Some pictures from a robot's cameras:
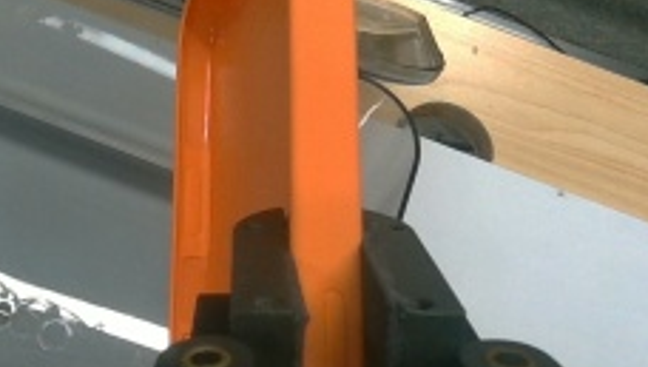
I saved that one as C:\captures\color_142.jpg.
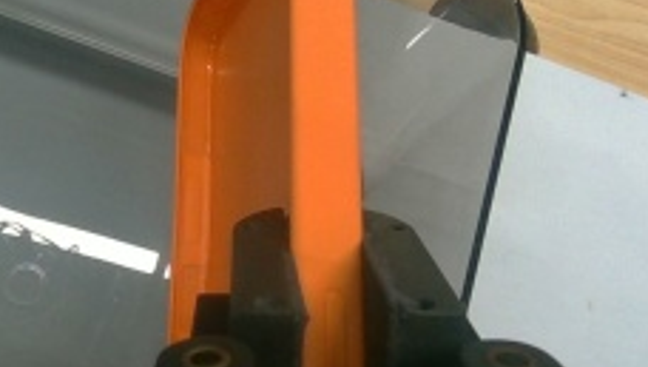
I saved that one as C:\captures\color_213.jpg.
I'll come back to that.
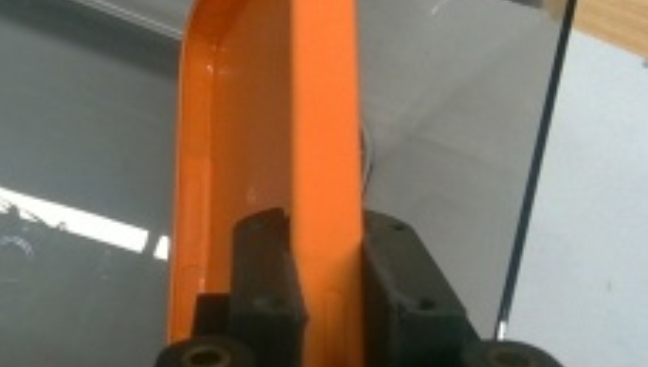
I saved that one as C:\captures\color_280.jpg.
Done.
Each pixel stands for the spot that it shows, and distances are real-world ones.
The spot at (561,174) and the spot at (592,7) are nine centimetres apart.
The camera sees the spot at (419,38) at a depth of twenty-two centimetres.
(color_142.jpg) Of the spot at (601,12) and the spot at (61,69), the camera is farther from the spot at (601,12).
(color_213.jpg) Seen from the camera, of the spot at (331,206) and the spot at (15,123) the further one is the spot at (15,123).
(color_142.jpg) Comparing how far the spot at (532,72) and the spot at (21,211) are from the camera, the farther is the spot at (532,72).
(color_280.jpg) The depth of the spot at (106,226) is eighteen centimetres.
